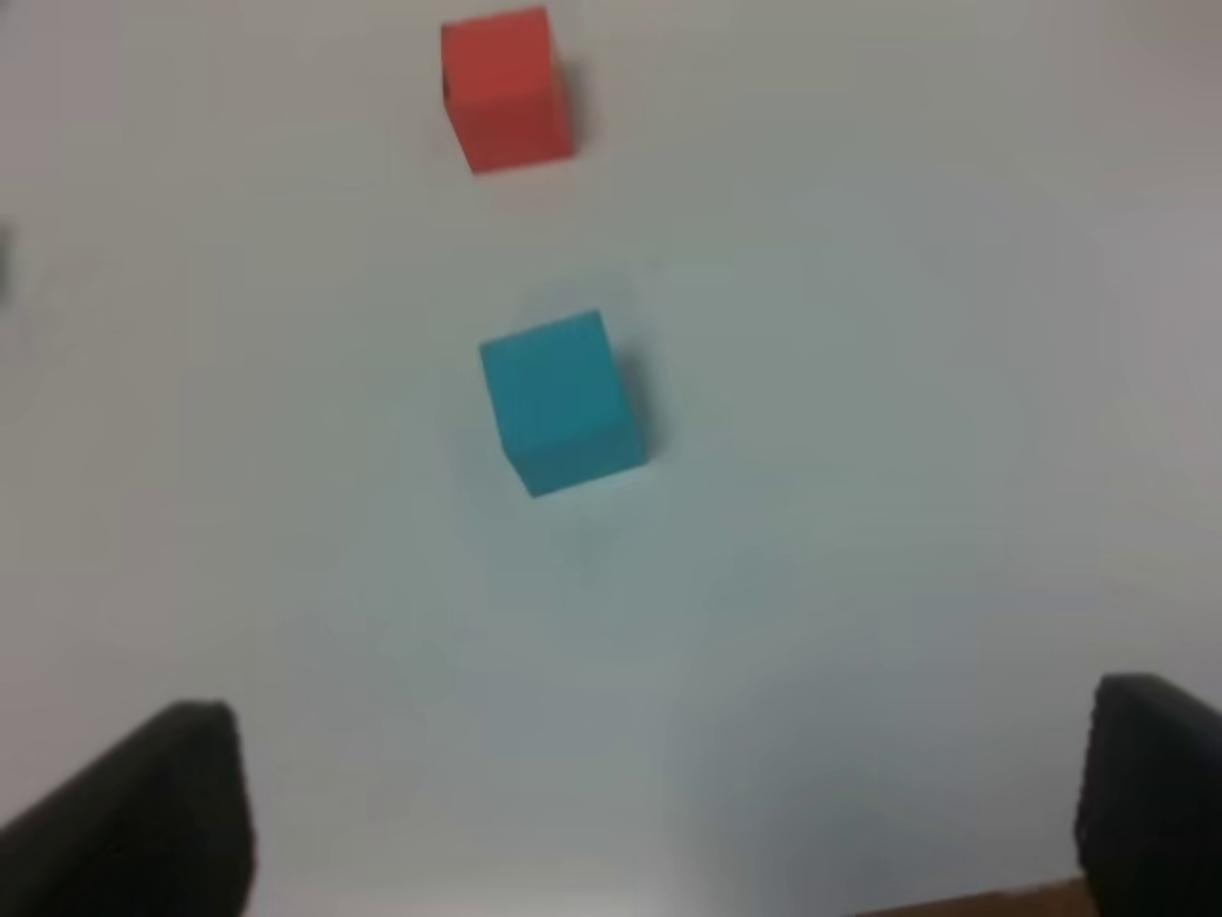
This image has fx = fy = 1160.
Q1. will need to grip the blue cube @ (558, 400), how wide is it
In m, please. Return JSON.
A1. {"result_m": 0.039}

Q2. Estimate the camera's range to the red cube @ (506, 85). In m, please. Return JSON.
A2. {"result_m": 0.404}

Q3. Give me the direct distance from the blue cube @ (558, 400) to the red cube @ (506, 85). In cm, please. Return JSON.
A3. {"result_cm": 12.9}

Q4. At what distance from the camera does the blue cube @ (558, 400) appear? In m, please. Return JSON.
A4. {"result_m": 0.344}

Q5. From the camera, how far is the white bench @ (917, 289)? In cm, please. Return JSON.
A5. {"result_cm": 38.8}

